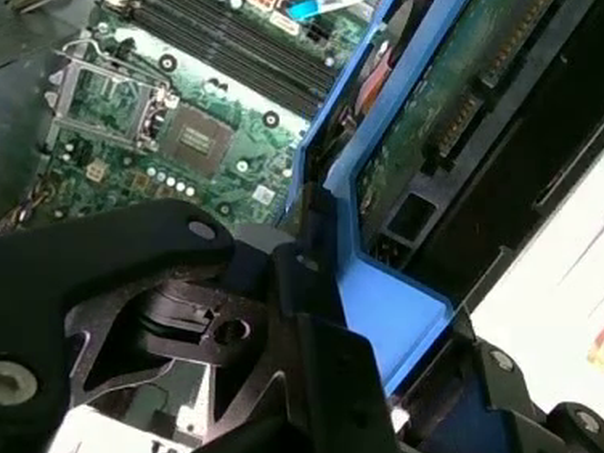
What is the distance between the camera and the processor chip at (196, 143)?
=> Around 43.4 centimeters.
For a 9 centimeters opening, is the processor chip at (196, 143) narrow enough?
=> Yes.
